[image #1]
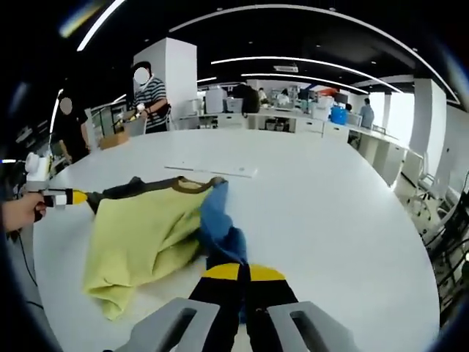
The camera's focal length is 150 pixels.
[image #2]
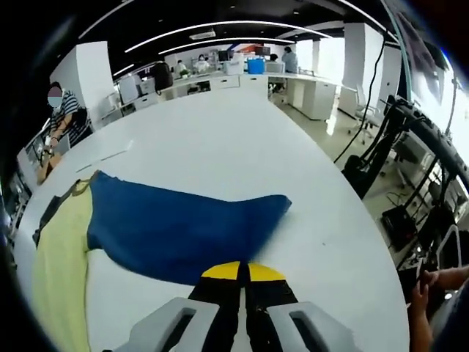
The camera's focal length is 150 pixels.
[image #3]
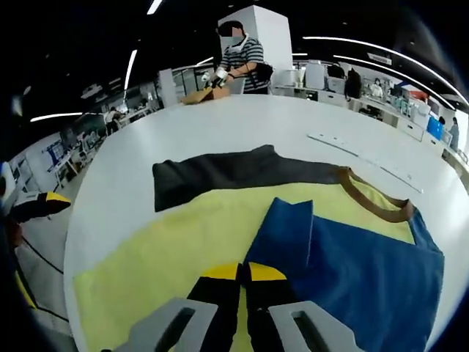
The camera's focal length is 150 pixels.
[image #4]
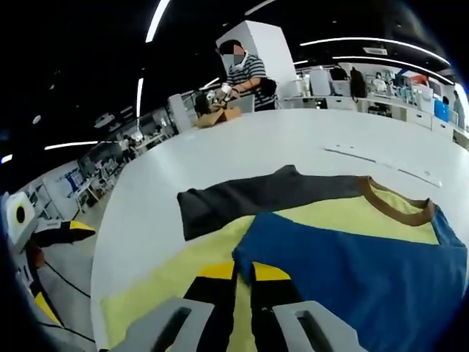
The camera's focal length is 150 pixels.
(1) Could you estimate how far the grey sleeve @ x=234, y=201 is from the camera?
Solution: Maybe 22.1 centimetres.
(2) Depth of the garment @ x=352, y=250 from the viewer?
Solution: Maybe 11.0 centimetres.
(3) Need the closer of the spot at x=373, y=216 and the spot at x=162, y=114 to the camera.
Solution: The spot at x=373, y=216 is closer.
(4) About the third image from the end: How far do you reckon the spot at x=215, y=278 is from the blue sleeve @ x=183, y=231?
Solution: Close to 8.3 centimetres.
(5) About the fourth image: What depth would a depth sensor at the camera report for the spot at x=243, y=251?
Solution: Somewhere near 13.9 centimetres.
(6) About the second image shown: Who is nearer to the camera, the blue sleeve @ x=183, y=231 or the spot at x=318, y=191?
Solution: The blue sleeve @ x=183, y=231 is closer.
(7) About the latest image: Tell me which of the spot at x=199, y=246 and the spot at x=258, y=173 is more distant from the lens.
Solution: The spot at x=258, y=173, by depth.
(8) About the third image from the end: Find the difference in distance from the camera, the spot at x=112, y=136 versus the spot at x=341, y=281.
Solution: The gap is 36.9 centimetres.
